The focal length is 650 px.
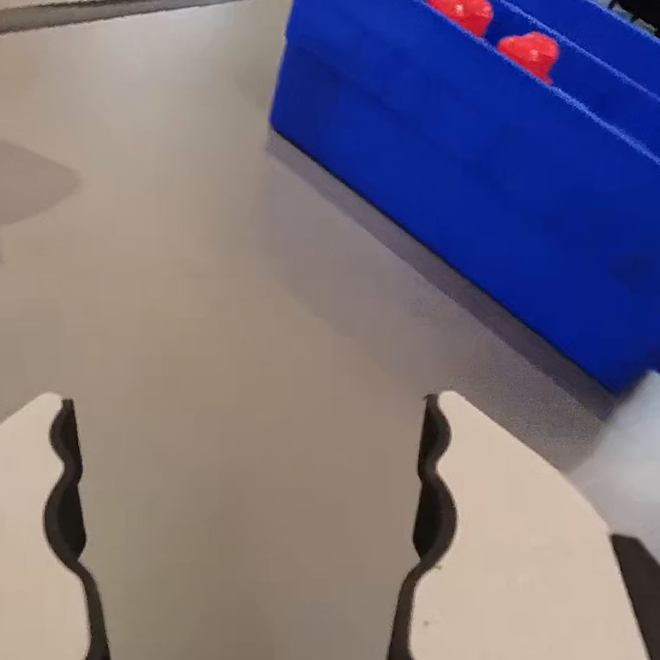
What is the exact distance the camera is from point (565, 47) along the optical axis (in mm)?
511

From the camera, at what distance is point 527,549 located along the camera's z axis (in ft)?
0.28

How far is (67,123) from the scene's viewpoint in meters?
0.36

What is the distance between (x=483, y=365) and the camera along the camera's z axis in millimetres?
343

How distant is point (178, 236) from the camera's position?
0.32 meters

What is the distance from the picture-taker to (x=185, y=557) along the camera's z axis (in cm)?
20.0

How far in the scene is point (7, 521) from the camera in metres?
0.08

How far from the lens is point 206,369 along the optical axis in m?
0.27
